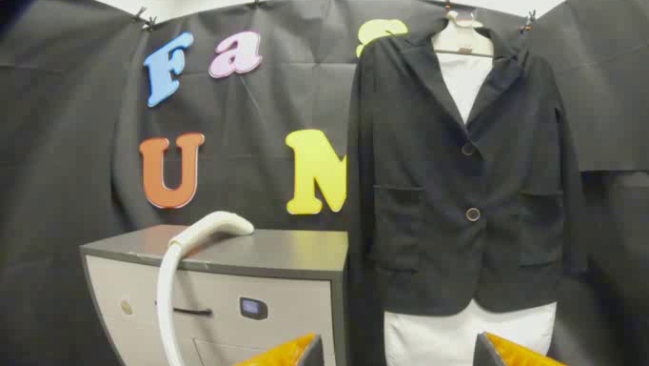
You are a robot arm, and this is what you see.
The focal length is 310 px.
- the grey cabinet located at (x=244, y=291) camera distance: 41.3 cm.
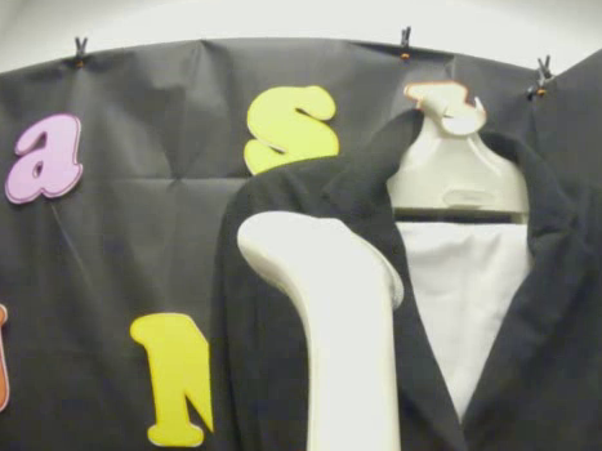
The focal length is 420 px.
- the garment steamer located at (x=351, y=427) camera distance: 10.5 cm.
